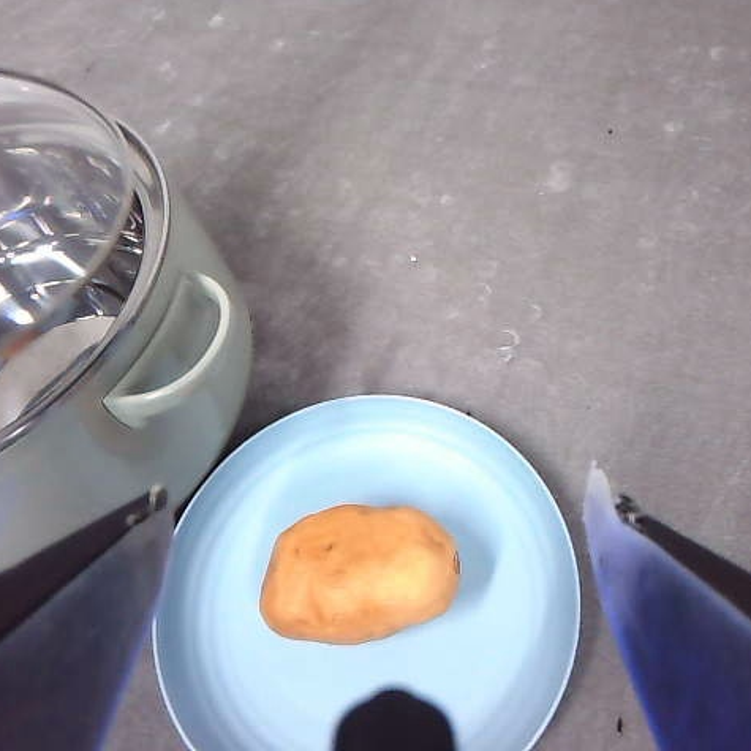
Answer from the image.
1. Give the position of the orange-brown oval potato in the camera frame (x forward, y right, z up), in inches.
11.8, -0.4, -3.4
